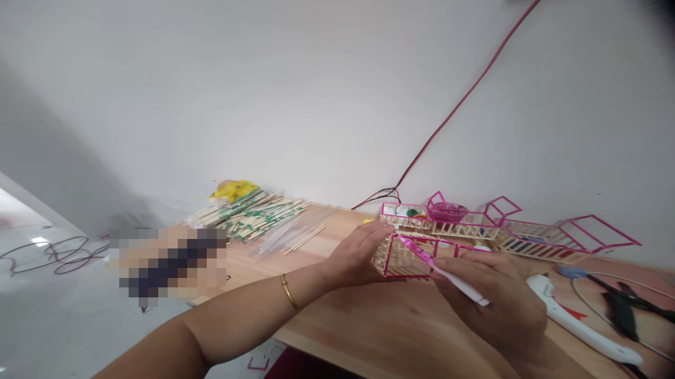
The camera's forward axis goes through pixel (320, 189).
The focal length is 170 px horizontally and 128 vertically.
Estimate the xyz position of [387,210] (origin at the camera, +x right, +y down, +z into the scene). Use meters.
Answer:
(0.180, 0.076, 0.449)

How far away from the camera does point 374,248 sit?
246 millimetres

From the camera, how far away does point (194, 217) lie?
425 millimetres

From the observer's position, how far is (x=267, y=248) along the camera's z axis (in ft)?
1.240

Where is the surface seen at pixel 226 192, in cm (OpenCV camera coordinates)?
(-25.6, 0.9, 45.8)

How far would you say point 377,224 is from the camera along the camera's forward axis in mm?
279

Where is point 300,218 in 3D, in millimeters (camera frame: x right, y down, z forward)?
(-56, 109, 481)

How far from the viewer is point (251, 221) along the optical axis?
1.487 ft

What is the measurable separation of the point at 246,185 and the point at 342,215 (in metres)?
0.315

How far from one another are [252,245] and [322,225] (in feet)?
0.599

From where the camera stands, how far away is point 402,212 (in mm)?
451

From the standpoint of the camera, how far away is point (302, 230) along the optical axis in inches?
17.20

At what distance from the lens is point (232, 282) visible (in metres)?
0.306

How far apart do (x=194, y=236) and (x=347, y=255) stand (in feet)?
1.828

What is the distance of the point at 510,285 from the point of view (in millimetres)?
162
